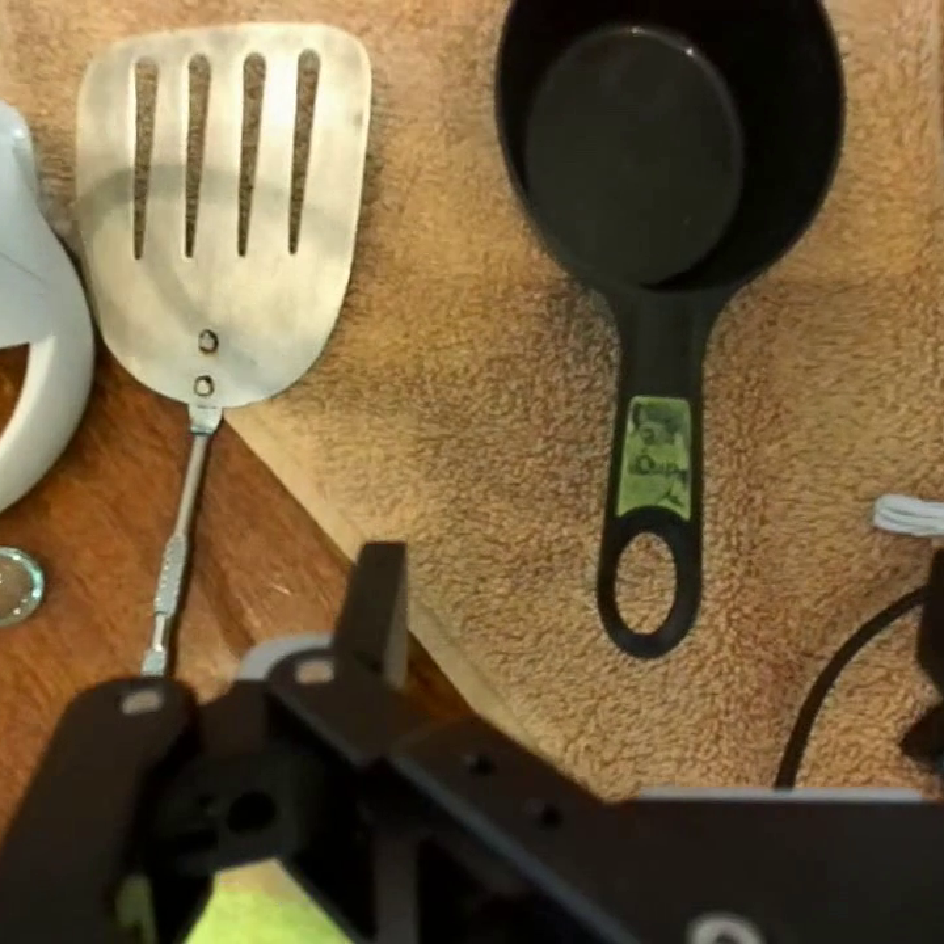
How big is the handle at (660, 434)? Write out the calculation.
True size ~ 7.8 cm
Edge pixels: (643, 657), (670, 308)
Size in the image = sqrt((670 - 643)**2 + (657 - 308)**2) = 350 px
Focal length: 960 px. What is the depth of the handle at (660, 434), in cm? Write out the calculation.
Distance = focal length * true size / size in the image = 960 * 7.8 / 350 = 21.4 cm
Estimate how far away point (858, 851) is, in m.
0.088
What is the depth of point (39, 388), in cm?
21.3
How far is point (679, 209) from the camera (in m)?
0.251
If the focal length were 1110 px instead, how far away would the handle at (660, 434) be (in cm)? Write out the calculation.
Distance = focal length * true size / size in the image = 1110 * 7.8 / 350 = 24.7 cm
